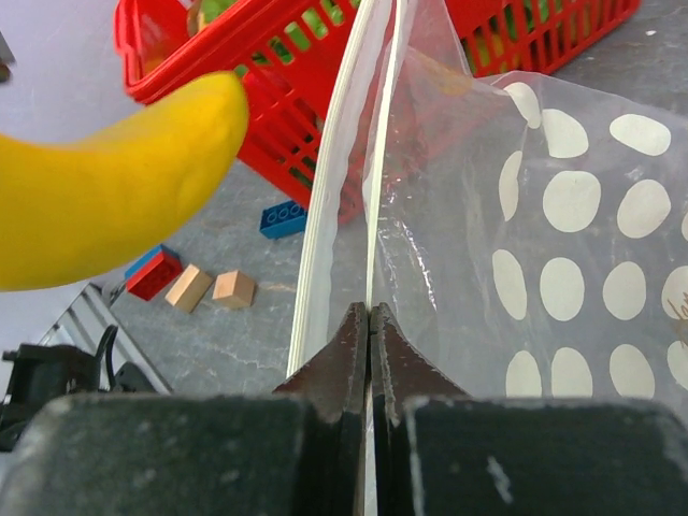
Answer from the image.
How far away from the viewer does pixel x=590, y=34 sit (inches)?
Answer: 17.0in
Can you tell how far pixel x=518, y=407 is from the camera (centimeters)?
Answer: 3.3cm
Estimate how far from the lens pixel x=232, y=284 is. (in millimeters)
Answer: 500mm
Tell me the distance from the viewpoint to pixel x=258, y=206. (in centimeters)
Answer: 59.8cm
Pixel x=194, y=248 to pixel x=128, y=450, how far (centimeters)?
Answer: 61.9cm
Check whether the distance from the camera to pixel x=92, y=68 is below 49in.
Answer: Yes
